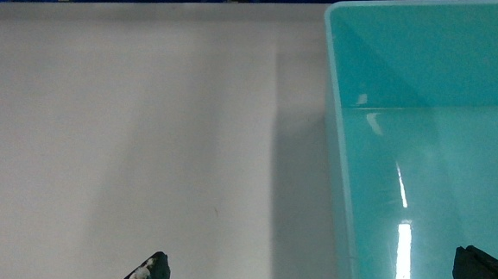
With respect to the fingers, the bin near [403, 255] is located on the right.
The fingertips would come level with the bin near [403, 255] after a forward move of 112 millimeters.
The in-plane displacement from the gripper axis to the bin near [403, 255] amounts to 76 millimeters right and 99 millimeters down.
